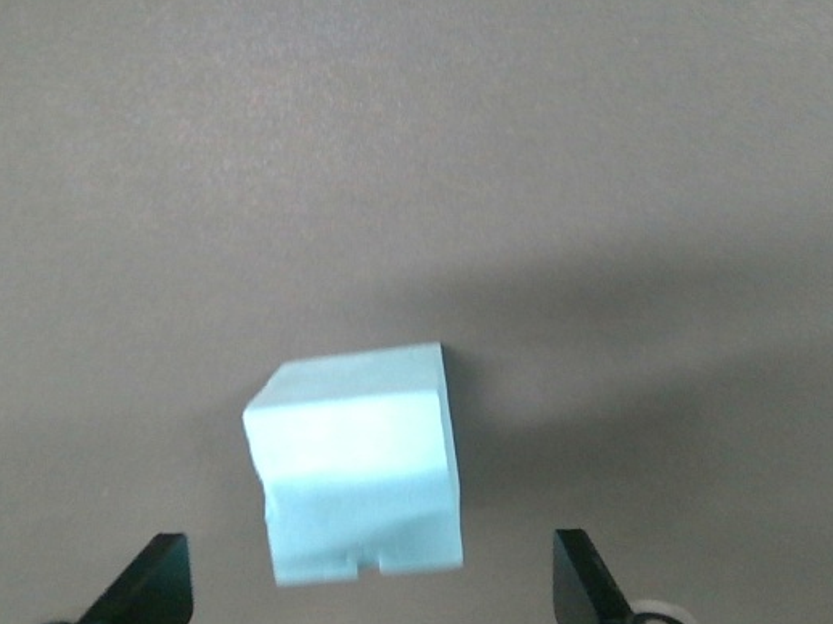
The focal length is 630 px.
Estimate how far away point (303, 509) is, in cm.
19.5
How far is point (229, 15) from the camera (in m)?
0.222
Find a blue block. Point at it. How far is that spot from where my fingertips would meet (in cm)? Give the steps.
Where the fingertips would meet: at (374, 572), depth: about 16.4 cm
Blue block: at (359, 467), depth: about 19.0 cm
Forward = object depth - fingertip depth = 19.0 - 16.4 = 2.6 cm
Right of the fingertips: about -0.6 cm
Down from the fingertips: about -2.2 cm
Straight-line distance = sqrt(forward^2 + right^2 + down^2) = sqrt(2.6^2 + (-0.6)^2 + (-2.2)^2) = 3.5 cm
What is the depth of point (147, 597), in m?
0.127
